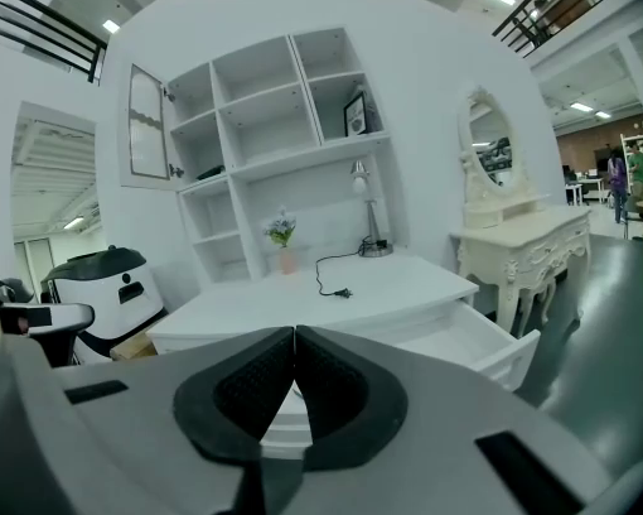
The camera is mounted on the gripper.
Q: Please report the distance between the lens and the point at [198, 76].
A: Roughly 0.596 meters from the viewpoint.
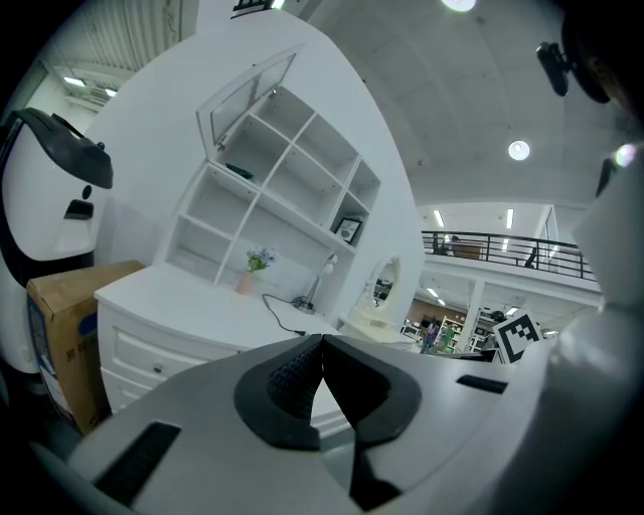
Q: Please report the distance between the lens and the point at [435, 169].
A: Roughly 3.714 meters from the viewpoint.
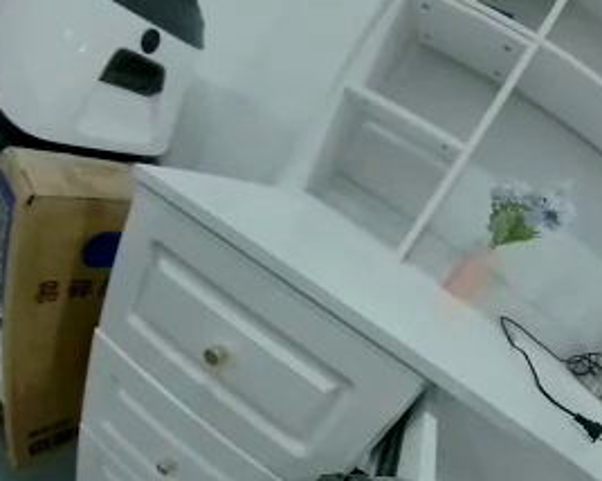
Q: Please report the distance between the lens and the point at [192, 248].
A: Roughly 0.366 meters from the viewpoint.
